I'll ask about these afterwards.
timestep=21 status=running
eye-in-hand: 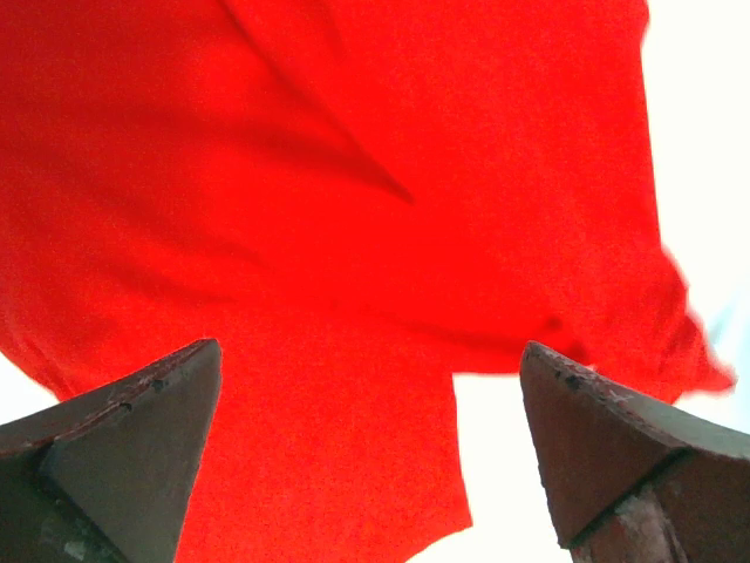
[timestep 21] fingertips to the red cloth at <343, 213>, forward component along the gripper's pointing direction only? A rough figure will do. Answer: around 10cm
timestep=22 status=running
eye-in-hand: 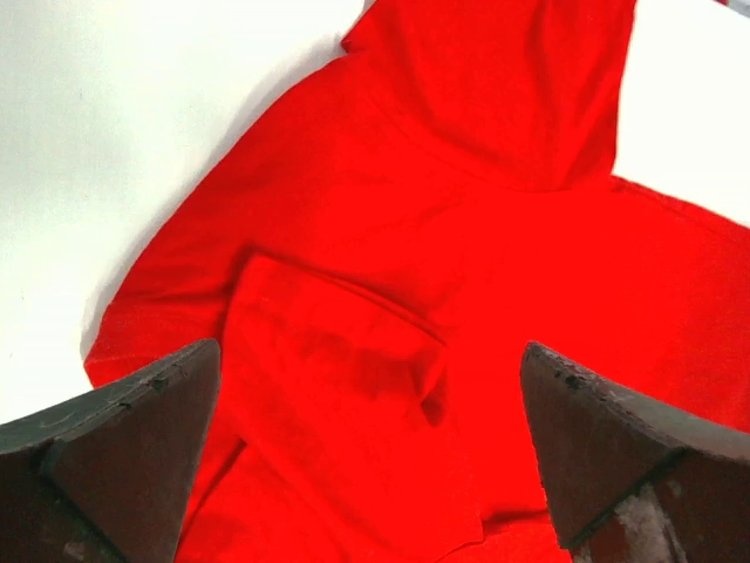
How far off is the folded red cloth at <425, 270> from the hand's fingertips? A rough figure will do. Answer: around 13cm
